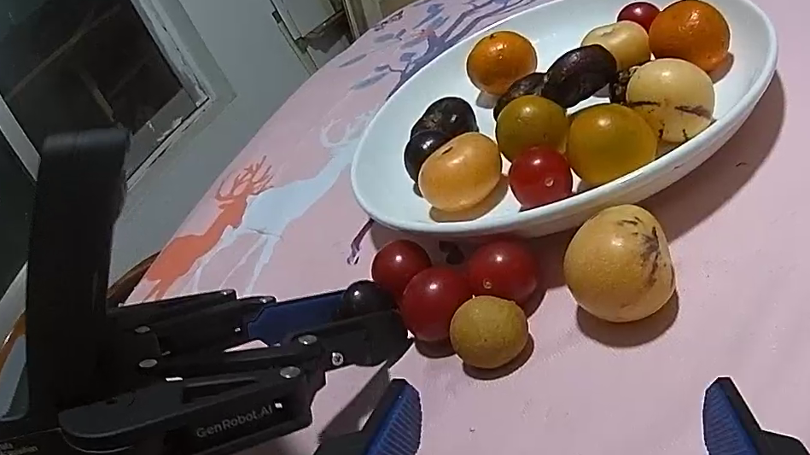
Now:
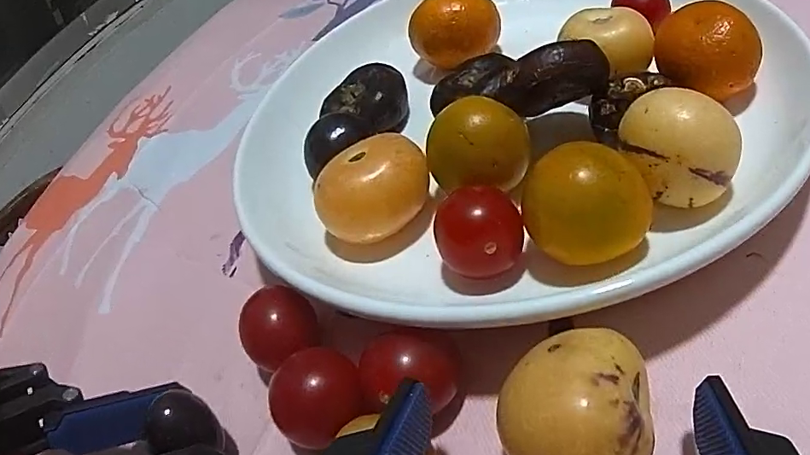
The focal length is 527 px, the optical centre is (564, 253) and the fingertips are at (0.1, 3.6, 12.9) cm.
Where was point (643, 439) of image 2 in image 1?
[662, 261]
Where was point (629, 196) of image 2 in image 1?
[636, 129]
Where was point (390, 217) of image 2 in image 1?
[477, 186]
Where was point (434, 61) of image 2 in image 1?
[490, 90]
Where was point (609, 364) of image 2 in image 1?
[630, 215]
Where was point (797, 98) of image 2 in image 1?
[757, 52]
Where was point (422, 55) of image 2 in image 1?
[480, 88]
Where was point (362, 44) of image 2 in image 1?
[431, 88]
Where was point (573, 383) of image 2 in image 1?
[606, 227]
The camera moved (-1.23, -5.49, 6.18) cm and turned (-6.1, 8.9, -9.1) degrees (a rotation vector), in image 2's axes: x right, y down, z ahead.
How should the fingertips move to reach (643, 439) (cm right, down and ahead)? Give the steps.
In image 1: (662, 261)
Lens distortion: small
With the camera's turn undone = (662, 261) rotated by (6.1, -8.9, 9.1) degrees = (581, 214)
Parallax in y = 214 - 439 = -225 px
Pixels from centre = 214 - 253 = -39 px
Depth = (focal length × move down - pixels from centre × move ahead) / parallax = (527 × (-5.49) - (-39) × 6.18) / (-225) = (-2893.23 - (-241.02)) / (-225) = -2652.21 / (-225) = 11.8 cm
Right of the camera ≈ 1.9 cm
Down from the camera ≈ 4.4 cm
Offset = (right, down, depth) - fingertips = (1.9, 4.4, 11.8) - (0.1, 3.6, 12.9) = (1.8, 0.8, -1.1) cm
Between the fingers? yes
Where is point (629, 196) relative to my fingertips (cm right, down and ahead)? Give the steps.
In image 1: (636, 129)
Lens distortion: small
With the camera's turn undone = (636, 129) rotated by (6.1, -8.9, 9.1) degrees = (578, 77)
Parallax in y = 77 - 196 = -119 px
Pixels from centre = 77 - 253 = -176 px
Depth = (focal length × move down - pixels from centre × move ahead) / parallax = (527 × (-5.49) - (-176) × 6.18) / (-119) = (-2893.23 - (-1087.68)) / (-119) = -1805.55 / (-119) = 15.2 cm
Right of the camera = (x - centre x) × depth / focal length = (629 - 564) × 15.2 / 527 = 1.9 cm
Down from the camera = (y - centre y) × depth / focal length = (196 - 253) × 15.2 / 527 = -1.6 cm
Offset = (right, down, depth) - fingertips = (1.9, -1.6, 15.2) - (0.1, 3.6, 12.9) = (1.8, -5.2, 2.3) cm
Between the fingers? no
